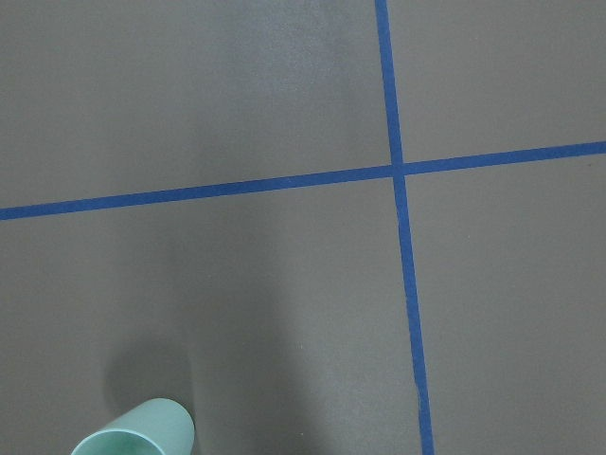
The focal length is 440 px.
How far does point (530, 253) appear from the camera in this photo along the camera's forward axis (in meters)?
0.368

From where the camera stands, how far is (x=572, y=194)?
36.7 cm

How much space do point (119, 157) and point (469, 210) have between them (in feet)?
0.994

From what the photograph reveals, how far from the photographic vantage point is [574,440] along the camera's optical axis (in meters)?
0.366

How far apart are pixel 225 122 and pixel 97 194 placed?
0.128m

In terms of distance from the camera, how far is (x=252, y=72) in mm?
376

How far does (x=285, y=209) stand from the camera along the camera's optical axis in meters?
0.374

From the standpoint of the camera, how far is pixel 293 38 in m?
0.375

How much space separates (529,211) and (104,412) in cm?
40.2

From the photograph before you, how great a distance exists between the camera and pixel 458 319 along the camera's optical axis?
370 millimetres

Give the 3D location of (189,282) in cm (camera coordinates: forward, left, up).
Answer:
(37.6, 9.7, -4.8)

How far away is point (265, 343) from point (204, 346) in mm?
52

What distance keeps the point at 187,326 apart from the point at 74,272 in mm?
110

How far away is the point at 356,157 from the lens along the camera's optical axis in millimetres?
373

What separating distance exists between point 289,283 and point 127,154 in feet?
0.587

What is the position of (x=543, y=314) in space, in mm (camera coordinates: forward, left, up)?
(368, -203, -74)

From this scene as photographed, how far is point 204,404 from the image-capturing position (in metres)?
0.374

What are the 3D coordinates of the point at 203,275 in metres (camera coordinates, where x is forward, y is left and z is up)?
(0.376, 0.086, -0.043)
